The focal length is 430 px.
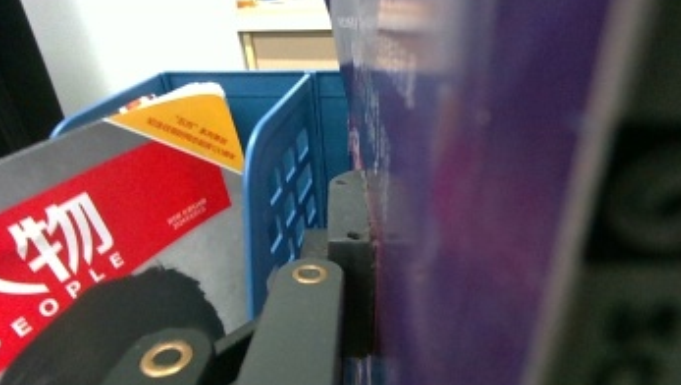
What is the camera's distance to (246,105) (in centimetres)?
22.2

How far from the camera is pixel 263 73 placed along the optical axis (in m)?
0.214

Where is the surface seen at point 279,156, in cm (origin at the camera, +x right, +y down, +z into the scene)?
(-2.4, -1.5, 17.0)

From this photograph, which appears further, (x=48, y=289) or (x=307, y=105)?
(x=307, y=105)

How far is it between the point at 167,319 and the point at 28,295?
0.060m

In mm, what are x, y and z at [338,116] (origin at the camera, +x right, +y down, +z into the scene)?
(-1, -39, 217)

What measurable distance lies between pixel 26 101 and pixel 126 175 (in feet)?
4.812

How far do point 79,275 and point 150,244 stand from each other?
0.100 feet

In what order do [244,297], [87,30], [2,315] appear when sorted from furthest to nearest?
[87,30], [244,297], [2,315]

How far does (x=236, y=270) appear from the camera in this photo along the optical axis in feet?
0.769

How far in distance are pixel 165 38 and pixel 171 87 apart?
52.75 inches

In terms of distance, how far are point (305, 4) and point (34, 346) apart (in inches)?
55.11

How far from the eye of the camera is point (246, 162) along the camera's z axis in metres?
0.144

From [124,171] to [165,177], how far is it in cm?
1.8

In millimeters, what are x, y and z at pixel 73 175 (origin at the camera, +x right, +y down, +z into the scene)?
(-103, -7, 165)

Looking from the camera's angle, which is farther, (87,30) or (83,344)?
(87,30)

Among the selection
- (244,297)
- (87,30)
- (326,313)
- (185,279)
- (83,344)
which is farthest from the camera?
(87,30)

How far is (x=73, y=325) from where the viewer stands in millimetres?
169

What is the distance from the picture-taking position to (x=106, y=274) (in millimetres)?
179

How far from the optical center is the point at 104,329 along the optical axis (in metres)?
0.179

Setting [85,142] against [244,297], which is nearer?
[85,142]

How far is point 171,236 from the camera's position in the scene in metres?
0.201

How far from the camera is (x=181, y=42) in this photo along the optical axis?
1.388 metres
